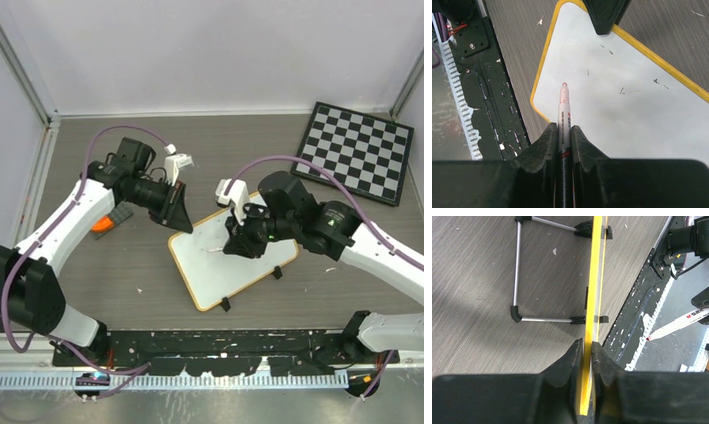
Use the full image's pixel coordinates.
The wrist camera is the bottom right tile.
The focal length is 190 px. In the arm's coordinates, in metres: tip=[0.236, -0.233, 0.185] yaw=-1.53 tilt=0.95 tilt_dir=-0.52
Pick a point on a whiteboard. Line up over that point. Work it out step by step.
Whiteboard: at (592, 298)
Spot straight below the gripper: (519, 322)
Gap right in the image ≈ -0.002 m
Gap up in the image ≈ 0.035 m
Image right, in the arm's axes = (cos(yaw), sin(yaw)) = (cos(-1.53), sin(-1.53)) = (0.041, -0.999)
Image up, in the arm's axes = (-sin(yaw), cos(yaw)) = (0.999, 0.041)
Move = gap right · image right + gap up · image up = -0.002 · (0.041, -0.999) + 0.035 · (0.999, 0.041) = (0.035, 0.003) m
Goal = tip + move = (0.236, -0.233) + (0.035, 0.003) = (0.271, -0.230) m
Distance to move = √(0.035² + 0.003²) = 0.035 m
Already lined up (within 0.02 m)? 0.035 ≥ 0.02, so no
